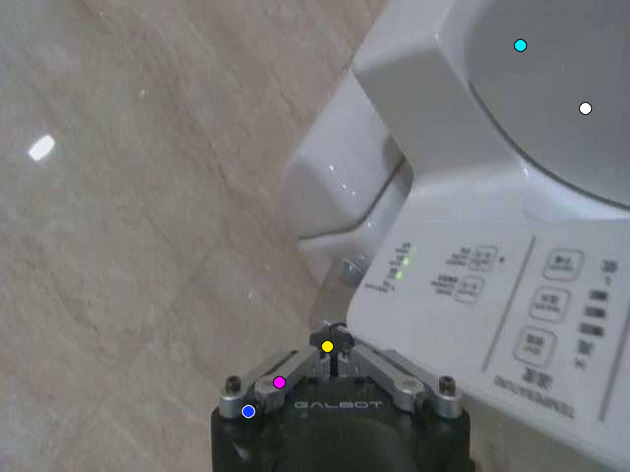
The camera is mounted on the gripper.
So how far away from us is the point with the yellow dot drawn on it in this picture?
Roughly 163 mm from the viewpoint.

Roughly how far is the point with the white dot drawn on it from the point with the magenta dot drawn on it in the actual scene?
roughly 164 mm

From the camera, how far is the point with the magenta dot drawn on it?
124 mm or so.

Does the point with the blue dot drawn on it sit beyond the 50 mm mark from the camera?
yep

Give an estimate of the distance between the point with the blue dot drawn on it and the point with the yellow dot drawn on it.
Roughly 58 mm in a straight line.

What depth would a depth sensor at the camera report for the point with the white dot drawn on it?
Somewhere near 142 mm.

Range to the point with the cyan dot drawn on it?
Roughly 142 mm.

